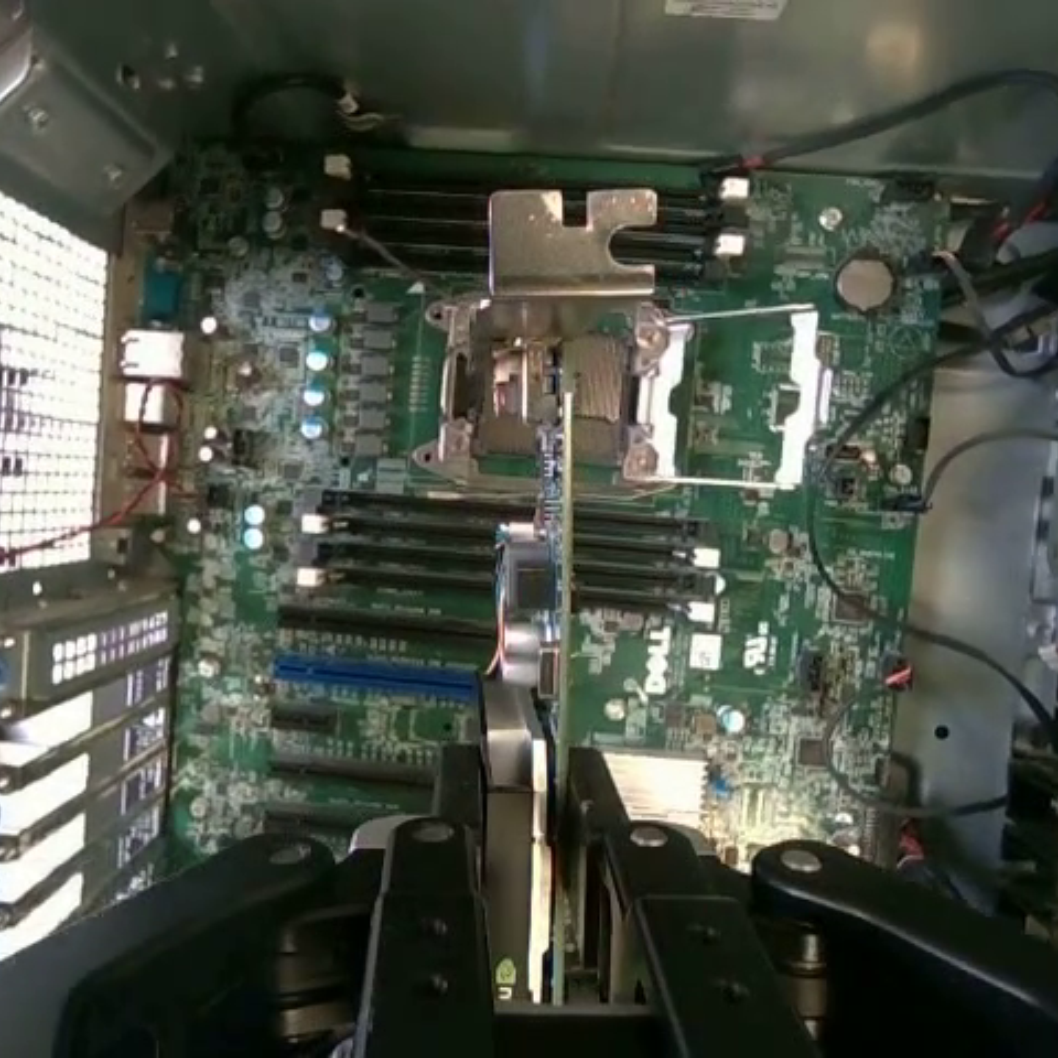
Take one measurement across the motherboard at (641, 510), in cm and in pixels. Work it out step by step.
Actual size: about 27.8 cm
Edge pixels: (189, 499), (905, 517)
Apparent size = sqrt((905 - 189)^2 + (517 - 499)^2) = 716 px
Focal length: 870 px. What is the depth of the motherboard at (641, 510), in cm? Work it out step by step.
Distance from the camera = focal length * actual size / apparent size = 870 * 27.8 / 716 = 33.8 cm
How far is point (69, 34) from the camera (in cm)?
22.5
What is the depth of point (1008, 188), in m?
0.31
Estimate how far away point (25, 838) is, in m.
0.25
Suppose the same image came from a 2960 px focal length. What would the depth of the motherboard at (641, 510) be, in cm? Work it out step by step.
Distance from the camera = focal length * actual size / apparent size = 2960 * 27.8 / 716 = 114.9 cm
